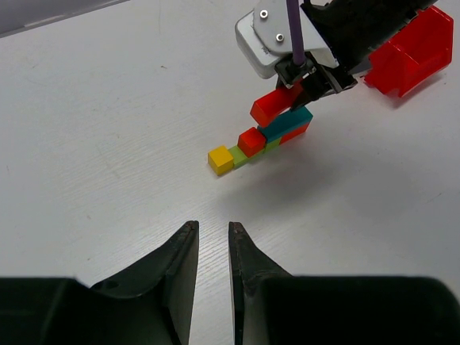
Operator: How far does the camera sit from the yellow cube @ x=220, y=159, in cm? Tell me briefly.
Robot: Relative to the camera, the yellow cube @ x=220, y=159 sits at a depth of 40.1cm.
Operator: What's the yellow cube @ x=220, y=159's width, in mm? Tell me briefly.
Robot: To grasp the yellow cube @ x=220, y=159, the gripper must open about 31mm.
